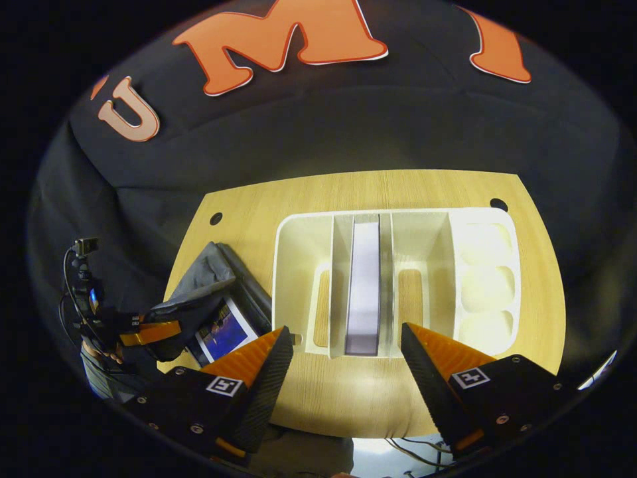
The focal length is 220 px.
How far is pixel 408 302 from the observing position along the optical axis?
0.36m

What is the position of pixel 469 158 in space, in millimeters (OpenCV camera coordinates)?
(380, -241, 407)

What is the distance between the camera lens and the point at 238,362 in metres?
0.09

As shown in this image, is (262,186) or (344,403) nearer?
(344,403)

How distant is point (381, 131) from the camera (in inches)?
15.71

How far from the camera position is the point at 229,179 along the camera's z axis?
654 millimetres

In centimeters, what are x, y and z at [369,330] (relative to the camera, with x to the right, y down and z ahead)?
(4.3, 9.0, 16.4)

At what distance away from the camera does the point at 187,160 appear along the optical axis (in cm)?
53.2

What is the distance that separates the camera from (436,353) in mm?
87

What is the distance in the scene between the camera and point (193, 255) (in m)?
0.62

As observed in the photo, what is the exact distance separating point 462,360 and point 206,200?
35.86 inches

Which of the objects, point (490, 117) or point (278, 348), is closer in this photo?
point (278, 348)

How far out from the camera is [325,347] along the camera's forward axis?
1.189ft

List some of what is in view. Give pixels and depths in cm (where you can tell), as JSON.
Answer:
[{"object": "book", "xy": [364, 285], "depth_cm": 18.9}, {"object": "wooden table", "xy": [362, 398], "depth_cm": 28.3}, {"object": "blue cover", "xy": [223, 332], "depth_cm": 38.0}, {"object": "open bag", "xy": [204, 282]}, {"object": "white bookshelf", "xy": [395, 279]}]

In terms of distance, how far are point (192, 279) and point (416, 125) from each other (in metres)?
0.67

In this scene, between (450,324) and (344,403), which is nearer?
(450,324)

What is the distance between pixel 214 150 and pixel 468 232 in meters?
0.62

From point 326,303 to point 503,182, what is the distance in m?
0.61
